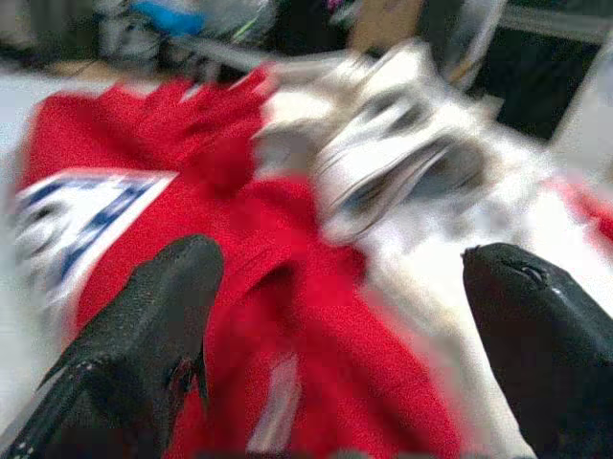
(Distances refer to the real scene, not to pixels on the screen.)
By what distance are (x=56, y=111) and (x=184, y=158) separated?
96mm

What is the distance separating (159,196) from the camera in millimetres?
224

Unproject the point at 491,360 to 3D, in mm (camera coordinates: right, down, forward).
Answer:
(41, 29, 86)

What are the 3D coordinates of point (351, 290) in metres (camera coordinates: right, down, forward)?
(0.023, 0.033, 0.214)

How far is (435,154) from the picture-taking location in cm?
27.4

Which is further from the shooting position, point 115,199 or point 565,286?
point 115,199

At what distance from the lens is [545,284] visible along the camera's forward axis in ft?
0.232

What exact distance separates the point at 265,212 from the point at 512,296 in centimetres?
19.3

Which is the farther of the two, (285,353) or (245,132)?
(245,132)

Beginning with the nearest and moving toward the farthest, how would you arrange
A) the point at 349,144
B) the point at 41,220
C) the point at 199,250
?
the point at 199,250
the point at 41,220
the point at 349,144

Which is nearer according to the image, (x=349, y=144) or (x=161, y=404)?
(x=161, y=404)

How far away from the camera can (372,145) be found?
10.46 inches

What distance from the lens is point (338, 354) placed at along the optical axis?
0.163 meters

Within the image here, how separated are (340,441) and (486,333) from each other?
2.94 inches

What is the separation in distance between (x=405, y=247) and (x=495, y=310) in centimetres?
18.7

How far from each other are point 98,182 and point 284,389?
160 mm

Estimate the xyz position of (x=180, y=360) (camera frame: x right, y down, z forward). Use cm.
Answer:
(-2.5, 2.5, 7.4)

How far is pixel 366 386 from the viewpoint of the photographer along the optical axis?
15.3 cm

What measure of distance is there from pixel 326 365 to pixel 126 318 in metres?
0.112

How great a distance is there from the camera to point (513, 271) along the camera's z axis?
0.078 m

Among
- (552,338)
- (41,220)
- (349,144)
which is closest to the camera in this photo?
(552,338)

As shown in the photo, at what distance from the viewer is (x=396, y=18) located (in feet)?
3.616

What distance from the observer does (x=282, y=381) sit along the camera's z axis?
14.0 cm
